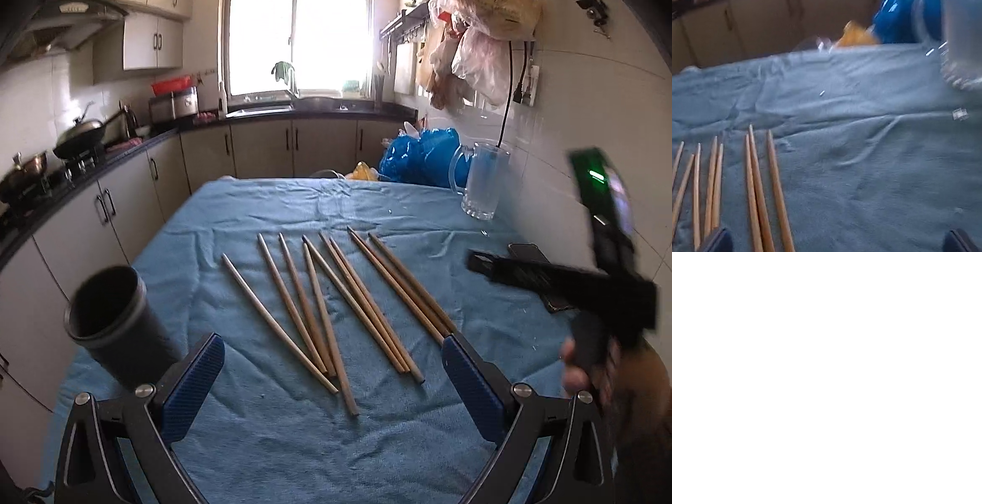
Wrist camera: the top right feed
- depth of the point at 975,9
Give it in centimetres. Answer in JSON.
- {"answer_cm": 28.6}
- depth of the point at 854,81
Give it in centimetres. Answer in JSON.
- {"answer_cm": 39.3}
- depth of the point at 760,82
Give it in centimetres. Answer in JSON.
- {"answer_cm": 44.3}
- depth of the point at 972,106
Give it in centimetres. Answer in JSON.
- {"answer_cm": 30.8}
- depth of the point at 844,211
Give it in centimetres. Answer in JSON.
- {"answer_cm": 22.7}
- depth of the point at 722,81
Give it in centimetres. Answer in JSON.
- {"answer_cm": 48.0}
